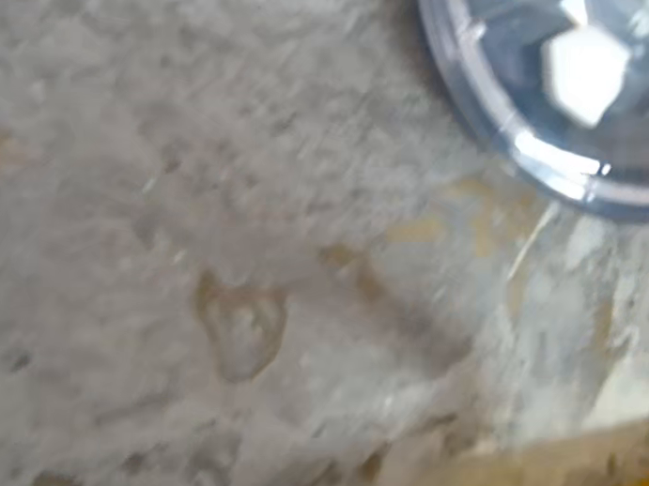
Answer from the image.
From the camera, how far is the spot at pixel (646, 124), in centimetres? 8.9 centimetres
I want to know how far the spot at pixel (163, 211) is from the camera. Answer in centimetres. 9.3 centimetres
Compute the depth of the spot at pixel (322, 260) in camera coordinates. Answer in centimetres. 9.9 centimetres
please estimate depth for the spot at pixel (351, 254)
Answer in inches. 3.9 inches
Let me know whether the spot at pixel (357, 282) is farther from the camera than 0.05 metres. yes
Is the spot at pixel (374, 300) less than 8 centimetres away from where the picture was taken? no
